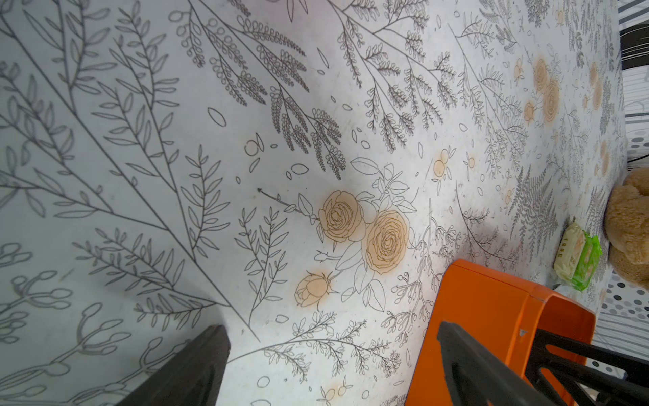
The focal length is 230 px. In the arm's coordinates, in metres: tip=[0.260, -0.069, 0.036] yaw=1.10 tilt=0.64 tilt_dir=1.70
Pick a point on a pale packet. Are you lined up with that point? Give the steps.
Pale packet: pixel (570, 250)
Going straight down, the gripper lands at: (299, 300)
Offset right in the image ≈ 0.402 m
Offset up in the image ≈ -0.038 m (as if seen from straight overhead; perspective puts the point's pixel above the landing spot)
Image right, in the arm's axes = (cos(yaw), sin(yaw)) = (cos(1.10), sin(1.10)) = (0.454, 0.891)
Image up, in the arm's axes = (-sin(yaw), cos(yaw)) = (-0.891, 0.454)
Move = offset right × image right + offset up × image up = 0.402 × (0.454, 0.891) + (-0.038) × (-0.891, 0.454) = (0.216, 0.341) m
Goal = tip + move = (0.260, -0.069) + (0.216, 0.341) = (0.476, 0.272) m
Length of the move = √(0.216² + 0.341²) = 0.404 m
Lined up (within 0.02 m)? 0.404 ≥ 0.02, so no
